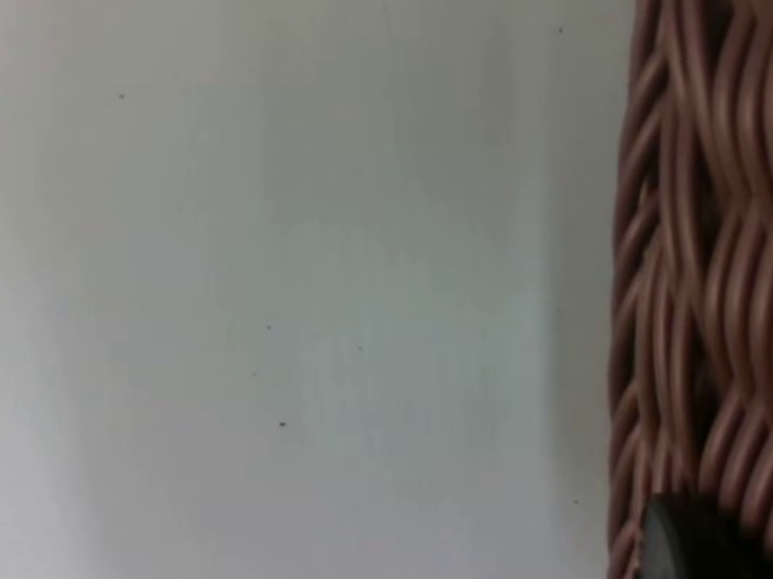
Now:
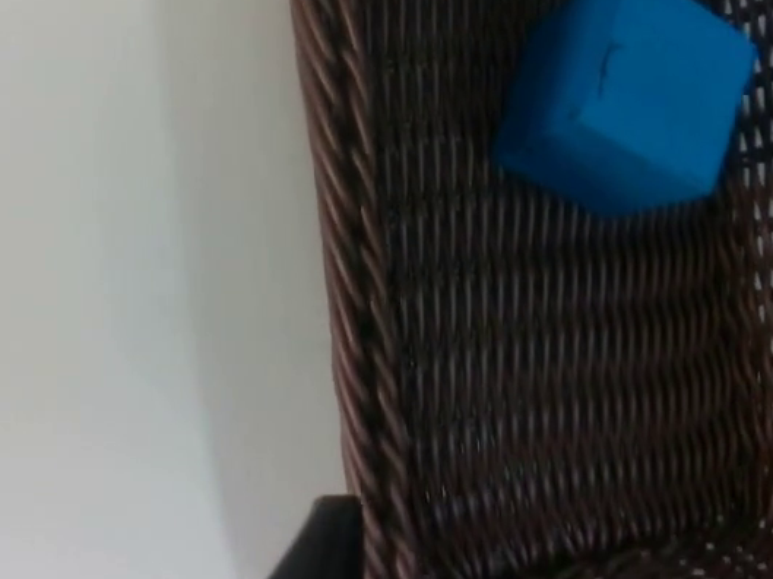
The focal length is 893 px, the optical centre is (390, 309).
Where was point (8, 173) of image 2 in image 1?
out of view
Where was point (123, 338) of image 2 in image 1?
out of view
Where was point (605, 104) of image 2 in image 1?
out of view
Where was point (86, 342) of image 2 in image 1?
out of view
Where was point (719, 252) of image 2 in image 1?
out of view
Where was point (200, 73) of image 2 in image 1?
out of view
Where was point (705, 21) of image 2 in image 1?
out of view
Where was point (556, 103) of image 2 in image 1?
out of view
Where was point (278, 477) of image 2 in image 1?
out of view
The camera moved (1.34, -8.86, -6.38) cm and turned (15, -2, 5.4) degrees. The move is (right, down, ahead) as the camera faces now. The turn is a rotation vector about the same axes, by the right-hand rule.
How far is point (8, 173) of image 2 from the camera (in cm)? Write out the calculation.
In image 1: out of view, so can't triangulate
Depth by eye ≈ 26.2 cm
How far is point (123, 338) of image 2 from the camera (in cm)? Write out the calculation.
In image 1: out of view, so can't triangulate
Depth by eye ≈ 27.1 cm
